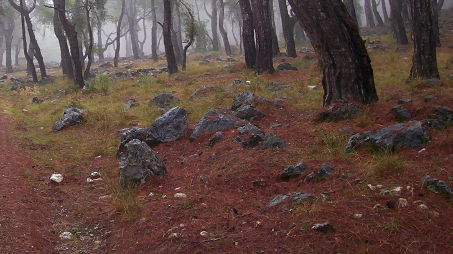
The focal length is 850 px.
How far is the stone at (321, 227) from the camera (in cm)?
575.0
